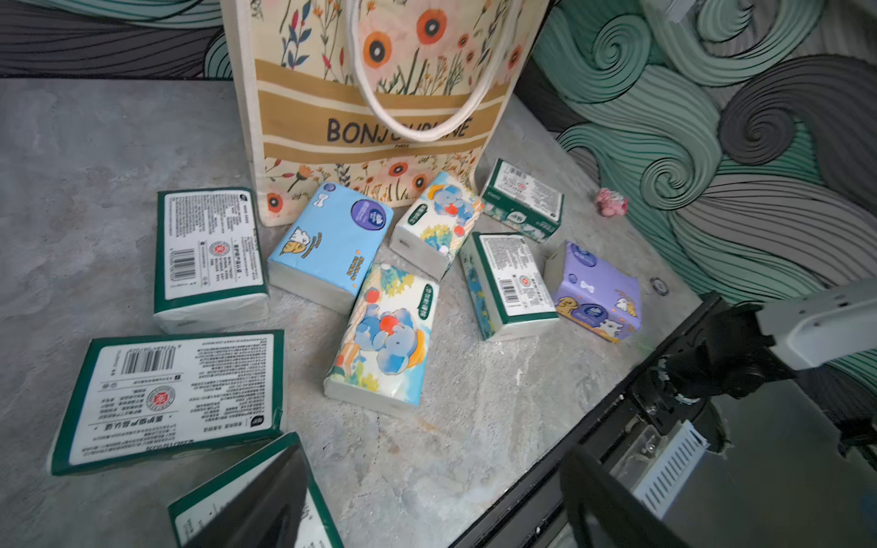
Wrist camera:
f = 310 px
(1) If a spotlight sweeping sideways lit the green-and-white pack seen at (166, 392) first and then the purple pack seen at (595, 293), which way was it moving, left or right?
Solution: right
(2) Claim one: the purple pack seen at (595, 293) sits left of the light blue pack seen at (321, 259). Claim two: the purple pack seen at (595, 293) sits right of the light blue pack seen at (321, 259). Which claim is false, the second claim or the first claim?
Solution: the first claim
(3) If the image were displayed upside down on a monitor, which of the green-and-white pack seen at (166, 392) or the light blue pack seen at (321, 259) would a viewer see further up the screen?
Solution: the green-and-white pack
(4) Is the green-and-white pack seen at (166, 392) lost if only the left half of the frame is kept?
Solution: no
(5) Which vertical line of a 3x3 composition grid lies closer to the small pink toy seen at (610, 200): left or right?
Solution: right
